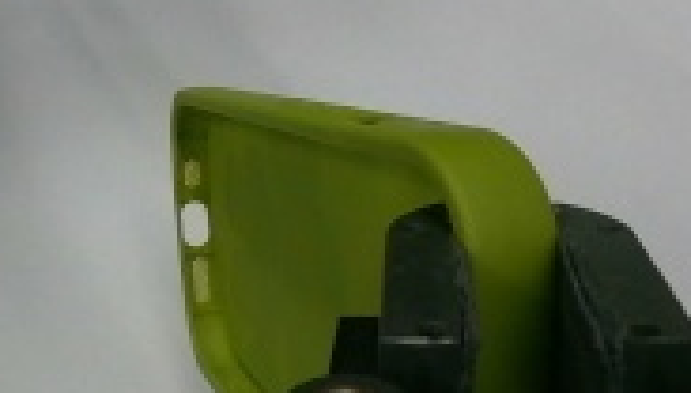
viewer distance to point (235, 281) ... 8.2 inches.
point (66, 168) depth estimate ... 13.9 inches.
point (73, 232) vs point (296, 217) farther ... Point (73, 232).
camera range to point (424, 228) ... 3.5 inches.
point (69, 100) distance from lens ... 14.9 inches.
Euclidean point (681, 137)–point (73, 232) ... 9.6 inches.
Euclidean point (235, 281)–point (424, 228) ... 4.9 inches.
